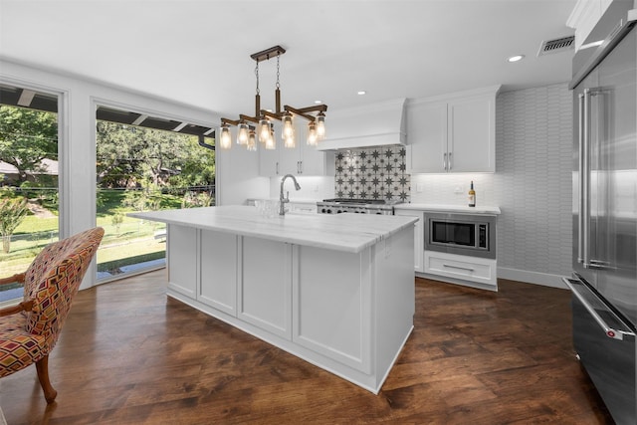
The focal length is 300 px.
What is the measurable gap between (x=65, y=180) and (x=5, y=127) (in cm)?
66

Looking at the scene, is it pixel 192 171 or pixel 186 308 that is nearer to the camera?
pixel 186 308

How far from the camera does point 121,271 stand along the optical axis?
4000 mm

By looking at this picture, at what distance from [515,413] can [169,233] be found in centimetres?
312

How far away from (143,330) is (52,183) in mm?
2110

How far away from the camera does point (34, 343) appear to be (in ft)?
4.88

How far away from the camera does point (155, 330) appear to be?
250 cm

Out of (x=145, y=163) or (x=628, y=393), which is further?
(x=145, y=163)

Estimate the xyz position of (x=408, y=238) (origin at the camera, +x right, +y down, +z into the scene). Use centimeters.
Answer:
(69, 20, 234)

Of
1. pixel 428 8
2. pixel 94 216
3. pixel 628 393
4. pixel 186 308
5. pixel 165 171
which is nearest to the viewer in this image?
pixel 628 393

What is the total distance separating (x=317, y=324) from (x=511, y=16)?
100 inches

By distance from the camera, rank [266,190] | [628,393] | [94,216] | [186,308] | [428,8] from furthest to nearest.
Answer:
[266,190], [94,216], [186,308], [428,8], [628,393]

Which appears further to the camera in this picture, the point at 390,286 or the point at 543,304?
the point at 543,304

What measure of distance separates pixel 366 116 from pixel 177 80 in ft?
7.99

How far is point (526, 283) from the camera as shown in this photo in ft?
12.3

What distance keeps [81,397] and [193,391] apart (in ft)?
2.01

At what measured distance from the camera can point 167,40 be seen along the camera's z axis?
248 centimetres

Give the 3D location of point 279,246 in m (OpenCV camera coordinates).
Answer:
(-0.28, 0.24, 2.16)

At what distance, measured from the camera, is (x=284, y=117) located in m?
2.31

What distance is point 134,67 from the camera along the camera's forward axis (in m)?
3.01

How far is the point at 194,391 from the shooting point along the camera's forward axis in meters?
1.78

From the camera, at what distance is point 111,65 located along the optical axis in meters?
2.96

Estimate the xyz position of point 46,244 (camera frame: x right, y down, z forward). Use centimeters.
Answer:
(-295, 34, 329)
